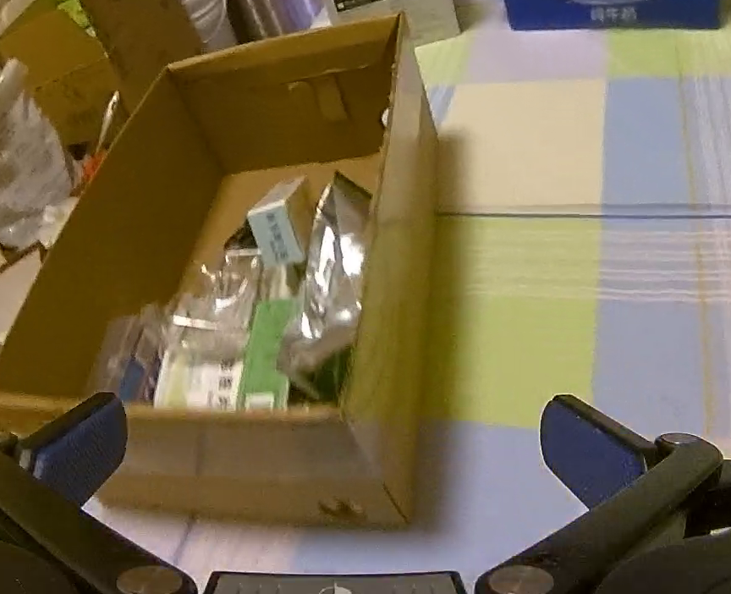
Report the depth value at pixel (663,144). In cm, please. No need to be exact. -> 46 cm.
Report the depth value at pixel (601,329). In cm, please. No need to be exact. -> 38 cm.
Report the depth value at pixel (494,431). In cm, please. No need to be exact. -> 36 cm.
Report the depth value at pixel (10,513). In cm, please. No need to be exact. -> 7 cm.
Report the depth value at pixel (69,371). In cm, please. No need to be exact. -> 37 cm.
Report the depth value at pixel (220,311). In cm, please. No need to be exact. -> 41 cm.
